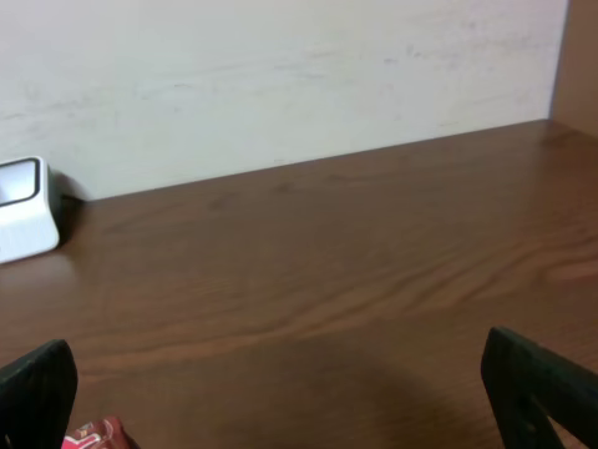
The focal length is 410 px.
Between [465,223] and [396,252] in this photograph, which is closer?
[396,252]

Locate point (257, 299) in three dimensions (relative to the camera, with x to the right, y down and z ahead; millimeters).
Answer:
(-38, 68, 362)

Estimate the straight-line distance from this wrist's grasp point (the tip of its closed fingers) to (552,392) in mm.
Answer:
57

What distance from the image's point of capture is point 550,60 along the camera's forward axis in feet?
1.973

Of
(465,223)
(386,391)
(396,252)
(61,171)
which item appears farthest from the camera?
(61,171)

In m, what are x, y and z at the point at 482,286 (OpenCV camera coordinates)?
(0.155, 0.052, 0.354)

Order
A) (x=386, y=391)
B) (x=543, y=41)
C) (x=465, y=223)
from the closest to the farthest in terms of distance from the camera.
(x=386, y=391), (x=465, y=223), (x=543, y=41)

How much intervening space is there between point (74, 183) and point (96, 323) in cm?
27.9

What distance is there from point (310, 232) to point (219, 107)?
0.224 meters

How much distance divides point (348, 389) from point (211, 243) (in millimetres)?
230

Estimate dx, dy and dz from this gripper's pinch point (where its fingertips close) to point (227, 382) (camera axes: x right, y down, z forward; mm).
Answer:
(-45, 80, 196)

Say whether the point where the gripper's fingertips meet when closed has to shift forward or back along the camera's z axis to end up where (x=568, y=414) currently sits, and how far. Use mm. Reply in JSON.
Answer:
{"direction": "back", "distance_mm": 20}

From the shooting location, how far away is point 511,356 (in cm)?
9.0

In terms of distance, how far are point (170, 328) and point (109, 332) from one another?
0.184 feet

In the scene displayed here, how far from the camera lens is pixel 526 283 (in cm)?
35.2

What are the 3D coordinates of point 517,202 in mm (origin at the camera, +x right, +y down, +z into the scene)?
(240, -24, 461)

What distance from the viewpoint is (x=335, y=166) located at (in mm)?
581

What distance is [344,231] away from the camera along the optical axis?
0.444 m

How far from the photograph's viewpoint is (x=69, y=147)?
52.2cm

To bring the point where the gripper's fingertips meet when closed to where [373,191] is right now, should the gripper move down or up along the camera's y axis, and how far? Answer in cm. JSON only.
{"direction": "up", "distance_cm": 7.6}

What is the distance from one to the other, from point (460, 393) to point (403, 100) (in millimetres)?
429

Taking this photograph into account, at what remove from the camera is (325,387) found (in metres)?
0.282

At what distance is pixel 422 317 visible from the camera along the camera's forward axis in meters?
0.330

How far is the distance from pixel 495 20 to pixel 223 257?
0.479 m

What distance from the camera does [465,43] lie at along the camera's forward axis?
22.17 inches

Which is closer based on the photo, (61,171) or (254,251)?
(254,251)

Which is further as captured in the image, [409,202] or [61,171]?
[61,171]
